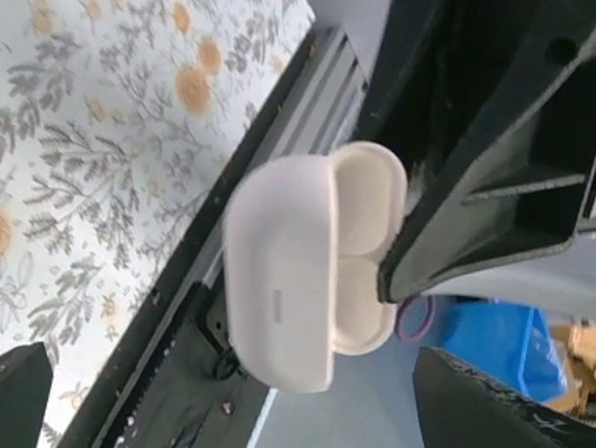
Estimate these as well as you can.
distance camera to point (268, 414) - 55.8 cm
point (560, 209) camera range - 22.0 cm
depth at point (205, 22) - 55.6 cm
depth diff point (141, 52) - point (68, 433) - 9.7 cm
point (235, 141) depth (from camera) - 57.0 cm
point (219, 331) camera depth - 51.1 cm
